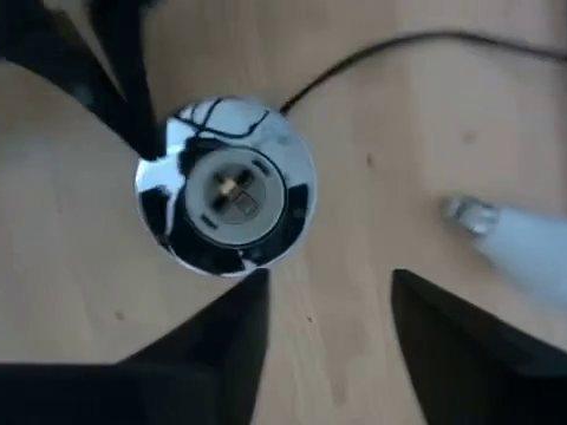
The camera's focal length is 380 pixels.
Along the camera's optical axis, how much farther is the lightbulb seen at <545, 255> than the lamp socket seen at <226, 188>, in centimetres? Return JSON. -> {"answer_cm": 3.6}
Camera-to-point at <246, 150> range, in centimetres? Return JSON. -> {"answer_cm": 22.0}
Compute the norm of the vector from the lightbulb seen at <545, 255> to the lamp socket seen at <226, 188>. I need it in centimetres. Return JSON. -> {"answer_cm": 22.1}
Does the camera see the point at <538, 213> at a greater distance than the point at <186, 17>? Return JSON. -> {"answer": true}
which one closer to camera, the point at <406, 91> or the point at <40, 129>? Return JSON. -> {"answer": "point at <40, 129>"}
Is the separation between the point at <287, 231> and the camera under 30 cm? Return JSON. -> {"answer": true}
